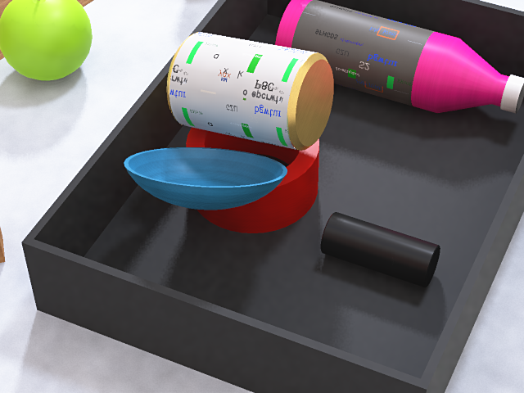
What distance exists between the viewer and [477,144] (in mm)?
1018

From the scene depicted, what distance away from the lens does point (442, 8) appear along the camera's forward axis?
1053 millimetres

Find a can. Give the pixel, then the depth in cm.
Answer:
[250, 90], 88.8 cm

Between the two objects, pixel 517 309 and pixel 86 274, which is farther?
pixel 517 309

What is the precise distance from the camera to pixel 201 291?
35.82 inches

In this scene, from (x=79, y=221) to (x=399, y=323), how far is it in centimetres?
25.0

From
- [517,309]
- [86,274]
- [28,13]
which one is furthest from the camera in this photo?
[28,13]

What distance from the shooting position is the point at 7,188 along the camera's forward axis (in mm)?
993

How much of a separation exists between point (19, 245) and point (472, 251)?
0.352m

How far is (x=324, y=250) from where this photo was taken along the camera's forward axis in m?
0.917

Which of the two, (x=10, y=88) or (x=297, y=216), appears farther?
(x=10, y=88)

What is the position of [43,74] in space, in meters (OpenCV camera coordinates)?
(-0.190, -0.106, 1.055)

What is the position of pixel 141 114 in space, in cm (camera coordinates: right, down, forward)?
(-9.5, -6.5, 95.4)

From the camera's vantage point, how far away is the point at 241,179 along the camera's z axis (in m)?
0.917

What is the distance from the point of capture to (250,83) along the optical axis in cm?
88.9

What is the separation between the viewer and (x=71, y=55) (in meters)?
1.050

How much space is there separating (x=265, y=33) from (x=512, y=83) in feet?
0.809

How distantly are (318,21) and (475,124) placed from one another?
0.160 m

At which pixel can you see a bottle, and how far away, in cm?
(397,59), 101.0 cm
